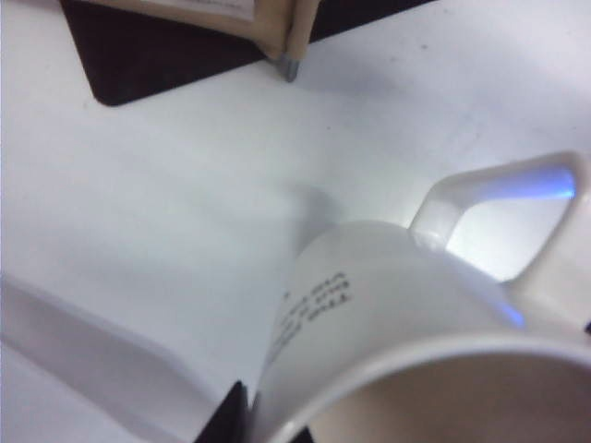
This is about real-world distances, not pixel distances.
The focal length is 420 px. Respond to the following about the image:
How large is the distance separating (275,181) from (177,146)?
0.167 ft

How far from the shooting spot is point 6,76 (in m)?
0.199

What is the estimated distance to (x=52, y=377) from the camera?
19.7 centimetres

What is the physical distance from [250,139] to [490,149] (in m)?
0.127

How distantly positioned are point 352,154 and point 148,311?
0.128 meters

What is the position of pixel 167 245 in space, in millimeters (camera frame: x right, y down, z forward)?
(-66, 11, 205)

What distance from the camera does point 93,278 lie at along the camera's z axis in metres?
0.201

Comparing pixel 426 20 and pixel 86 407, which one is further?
pixel 426 20

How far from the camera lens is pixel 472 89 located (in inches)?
8.84

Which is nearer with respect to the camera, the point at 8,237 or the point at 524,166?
the point at 8,237

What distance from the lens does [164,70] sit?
0.677ft

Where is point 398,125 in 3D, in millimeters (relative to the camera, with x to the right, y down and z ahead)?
(50, -51, 220)

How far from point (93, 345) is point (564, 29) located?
296mm

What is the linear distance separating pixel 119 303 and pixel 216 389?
6.3cm

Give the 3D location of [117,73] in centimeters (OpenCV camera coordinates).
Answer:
(-9.0, -7.2, 20.4)

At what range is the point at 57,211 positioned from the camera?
20.0 centimetres

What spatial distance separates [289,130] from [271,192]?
3.3cm

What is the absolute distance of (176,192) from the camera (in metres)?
0.206

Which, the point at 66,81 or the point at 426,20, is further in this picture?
the point at 426,20

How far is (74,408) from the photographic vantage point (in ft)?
0.647

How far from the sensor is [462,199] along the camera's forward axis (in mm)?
216
